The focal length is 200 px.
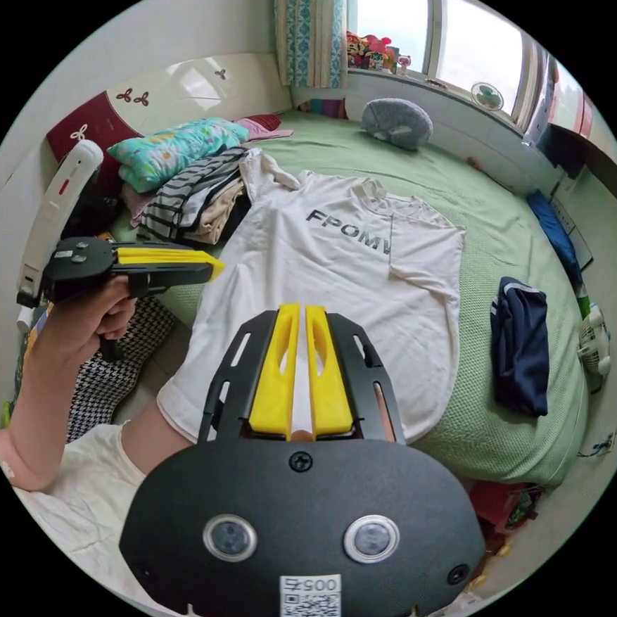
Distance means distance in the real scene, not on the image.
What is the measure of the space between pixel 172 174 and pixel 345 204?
601 millimetres

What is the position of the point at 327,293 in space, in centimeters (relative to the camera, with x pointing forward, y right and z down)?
(36.8, 3.6, -2.9)

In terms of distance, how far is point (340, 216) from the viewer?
1.541ft

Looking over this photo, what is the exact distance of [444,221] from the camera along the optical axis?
44.5cm

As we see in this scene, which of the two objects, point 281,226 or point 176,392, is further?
point 281,226

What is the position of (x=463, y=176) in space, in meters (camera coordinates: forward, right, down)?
(0.717, 0.839, -0.711)

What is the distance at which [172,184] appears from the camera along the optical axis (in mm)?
425

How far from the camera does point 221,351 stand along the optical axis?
334 millimetres

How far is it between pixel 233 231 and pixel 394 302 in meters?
0.39

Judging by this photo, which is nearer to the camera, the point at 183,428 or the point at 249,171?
the point at 183,428

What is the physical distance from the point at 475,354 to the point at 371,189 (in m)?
0.50

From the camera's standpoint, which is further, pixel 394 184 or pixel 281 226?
pixel 394 184

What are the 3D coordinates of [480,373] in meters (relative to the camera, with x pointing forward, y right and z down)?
(0.275, 0.326, 0.121)

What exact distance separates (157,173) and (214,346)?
620mm

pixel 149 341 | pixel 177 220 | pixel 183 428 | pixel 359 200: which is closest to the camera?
pixel 183 428

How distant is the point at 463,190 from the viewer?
2.057 feet

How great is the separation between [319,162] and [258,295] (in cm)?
62.2

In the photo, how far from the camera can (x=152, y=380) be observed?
737 mm

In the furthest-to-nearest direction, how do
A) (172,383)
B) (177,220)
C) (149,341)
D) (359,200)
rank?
1. (149,341)
2. (359,200)
3. (177,220)
4. (172,383)

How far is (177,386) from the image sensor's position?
11.26 inches

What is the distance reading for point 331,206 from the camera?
48.5 cm

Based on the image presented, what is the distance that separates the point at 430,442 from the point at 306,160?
94.4cm

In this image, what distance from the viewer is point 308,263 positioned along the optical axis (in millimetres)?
404
